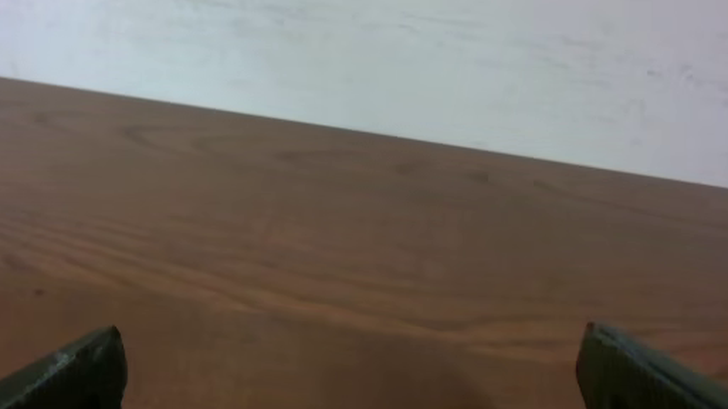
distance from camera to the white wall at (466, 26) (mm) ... 530
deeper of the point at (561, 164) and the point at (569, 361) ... point at (561, 164)
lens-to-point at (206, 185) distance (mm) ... 451
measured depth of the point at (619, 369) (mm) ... 82
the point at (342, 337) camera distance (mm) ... 314
